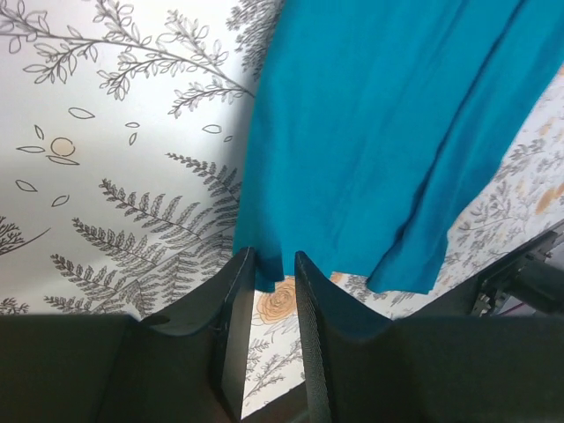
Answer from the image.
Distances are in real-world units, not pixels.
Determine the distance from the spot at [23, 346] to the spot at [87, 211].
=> 122 mm
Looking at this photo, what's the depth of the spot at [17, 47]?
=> 106 mm
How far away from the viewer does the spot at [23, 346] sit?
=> 31 mm
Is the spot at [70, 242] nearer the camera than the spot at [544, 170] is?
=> Yes
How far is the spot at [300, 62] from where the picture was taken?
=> 155 mm
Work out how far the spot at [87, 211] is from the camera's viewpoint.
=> 140 mm
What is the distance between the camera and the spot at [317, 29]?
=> 153 mm
